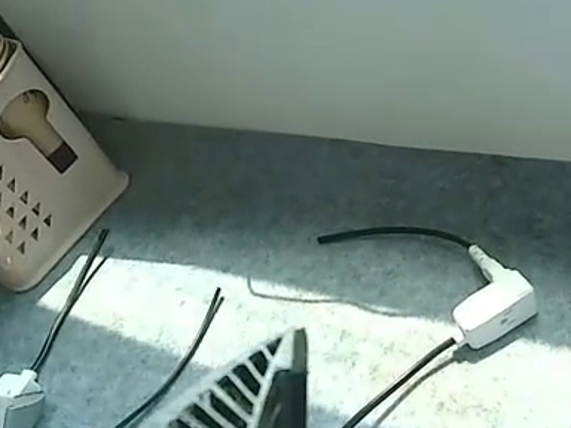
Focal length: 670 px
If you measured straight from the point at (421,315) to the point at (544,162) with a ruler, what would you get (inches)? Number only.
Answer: 6
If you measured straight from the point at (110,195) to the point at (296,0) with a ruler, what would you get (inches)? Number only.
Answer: 10
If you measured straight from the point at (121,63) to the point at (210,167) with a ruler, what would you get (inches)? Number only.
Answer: 5
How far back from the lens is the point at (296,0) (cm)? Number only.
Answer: 46
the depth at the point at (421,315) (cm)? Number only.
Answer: 42
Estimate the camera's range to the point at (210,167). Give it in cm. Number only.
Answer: 60
